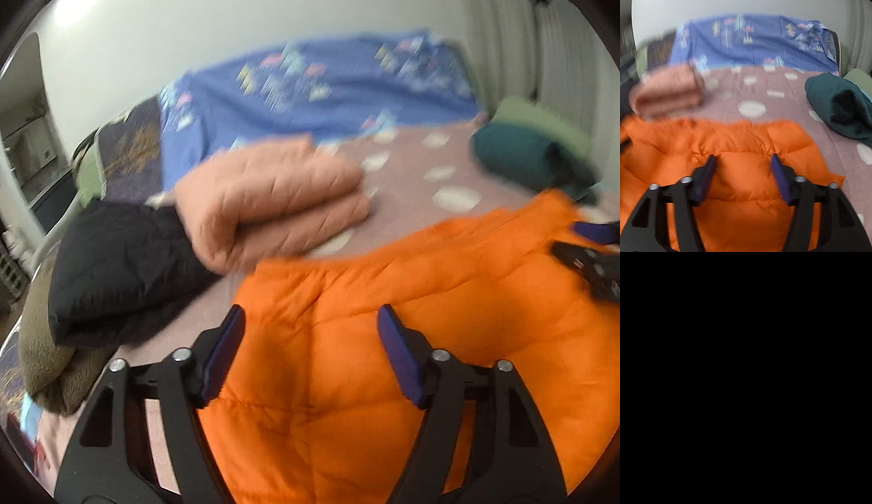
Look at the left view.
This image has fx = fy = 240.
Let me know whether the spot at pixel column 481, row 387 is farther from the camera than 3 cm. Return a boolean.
True
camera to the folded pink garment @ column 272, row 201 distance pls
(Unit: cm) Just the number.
23.8
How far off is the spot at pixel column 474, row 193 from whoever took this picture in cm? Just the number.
31.9
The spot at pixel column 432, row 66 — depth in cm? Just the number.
74.2
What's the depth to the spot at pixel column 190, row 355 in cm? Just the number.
7.2
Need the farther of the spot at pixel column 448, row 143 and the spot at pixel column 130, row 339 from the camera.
spot at pixel column 448, row 143
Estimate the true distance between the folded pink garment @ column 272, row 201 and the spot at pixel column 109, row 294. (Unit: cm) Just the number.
21.0
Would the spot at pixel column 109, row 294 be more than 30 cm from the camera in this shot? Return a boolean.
False
